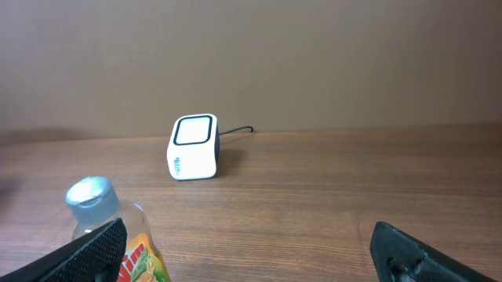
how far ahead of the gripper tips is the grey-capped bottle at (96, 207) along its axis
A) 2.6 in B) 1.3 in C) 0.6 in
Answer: A
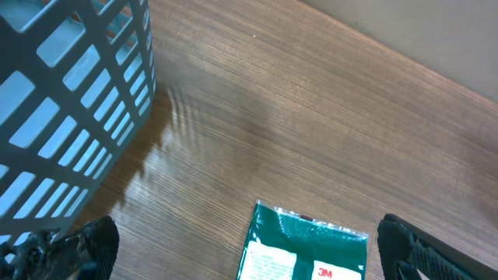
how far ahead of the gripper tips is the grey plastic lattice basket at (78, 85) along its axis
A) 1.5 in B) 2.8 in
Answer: B
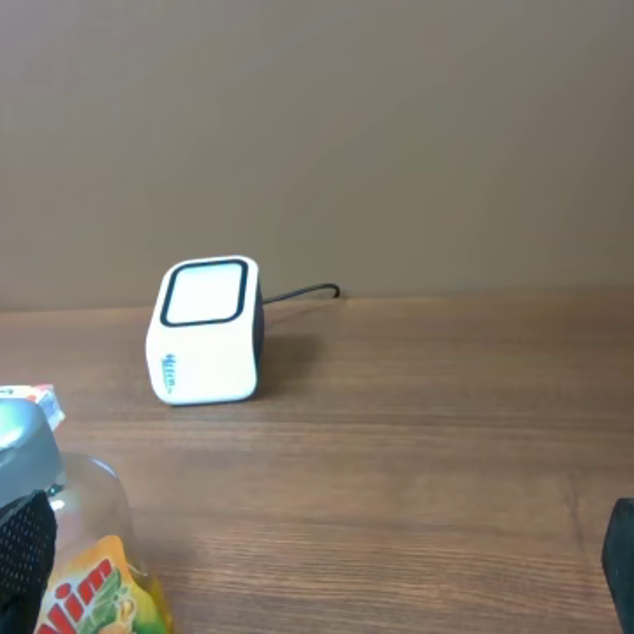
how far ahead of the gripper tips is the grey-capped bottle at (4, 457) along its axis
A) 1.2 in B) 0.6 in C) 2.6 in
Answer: C
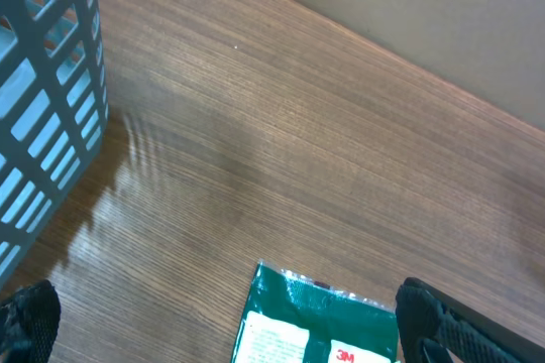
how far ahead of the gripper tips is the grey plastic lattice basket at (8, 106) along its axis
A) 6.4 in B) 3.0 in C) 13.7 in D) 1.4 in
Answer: B
